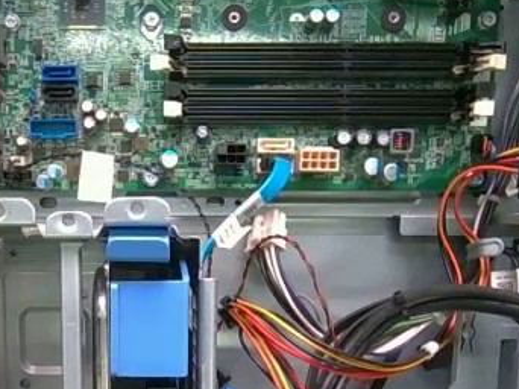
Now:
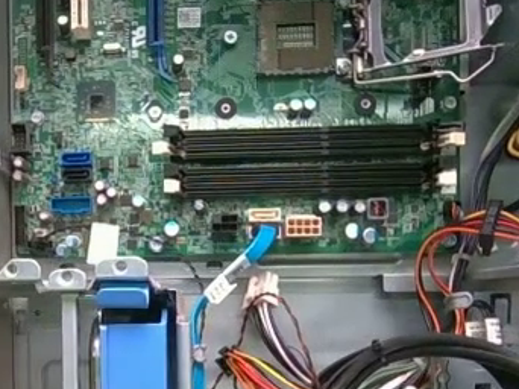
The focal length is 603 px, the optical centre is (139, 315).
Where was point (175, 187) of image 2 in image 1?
[176, 111]
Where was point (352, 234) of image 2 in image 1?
[372, 170]
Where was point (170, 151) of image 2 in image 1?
[171, 67]
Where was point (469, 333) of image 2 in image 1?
[495, 283]
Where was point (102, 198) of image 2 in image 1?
[90, 121]
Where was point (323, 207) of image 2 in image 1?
[343, 138]
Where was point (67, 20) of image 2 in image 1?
out of view
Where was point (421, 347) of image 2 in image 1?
[448, 300]
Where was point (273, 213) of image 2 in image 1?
[286, 144]
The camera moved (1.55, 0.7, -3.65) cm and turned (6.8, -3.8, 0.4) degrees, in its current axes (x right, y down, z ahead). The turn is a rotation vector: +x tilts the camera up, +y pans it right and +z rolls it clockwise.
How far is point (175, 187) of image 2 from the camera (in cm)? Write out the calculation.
Same point in image 1: (176, 111)
Lens distortion: small
Corrected for the turn = (176, 111) rotated by (-6.8, 3.8, -0.4) degrees = (213, 187)
Disparity in x = 213 - 175 = 38 px
Pixels from centre = 213 - 139 = 74 px
Depth = (focal length * move right - pixels from centre * move ahead) / disparity = (603 * 1.55 - 74 * (-3.65)) / 38 = (934.65 - (-270.1)) / 38 = 1204.75 / 38 = 31.7 cm
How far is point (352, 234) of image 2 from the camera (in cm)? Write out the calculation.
Same point in image 1: (372, 170)
Lens distortion: small
Corrected for the turn = (372, 170) rotated by (-6.8, 3.8, -0.4) degrees = (413, 239)
Disparity in x = 413 - 352 = 61 px
Pixels from centre = 413 - 139 = 274 px
Depth = (focal length * move right - pixels from centre * move ahead) / disparity = (603 * 1.55 - 274 * (-3.65)) / 61 = (934.65 - (-1000.1)) / 61 = 1934.75 / 61 = 31.7 cm
